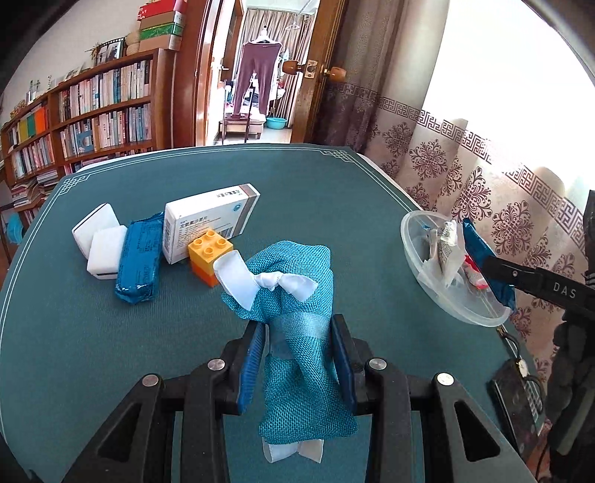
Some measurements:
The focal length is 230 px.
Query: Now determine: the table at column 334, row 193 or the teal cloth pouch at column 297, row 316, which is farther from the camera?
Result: the table
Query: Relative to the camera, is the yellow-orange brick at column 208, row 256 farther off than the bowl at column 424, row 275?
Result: no
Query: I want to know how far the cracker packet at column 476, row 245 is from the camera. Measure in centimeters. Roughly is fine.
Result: roughly 17 cm
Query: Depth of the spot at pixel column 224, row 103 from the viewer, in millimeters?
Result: roughly 2300 mm
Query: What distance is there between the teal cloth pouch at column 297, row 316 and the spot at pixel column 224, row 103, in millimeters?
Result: roughly 3150 mm
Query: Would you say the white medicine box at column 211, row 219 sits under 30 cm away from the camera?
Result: yes
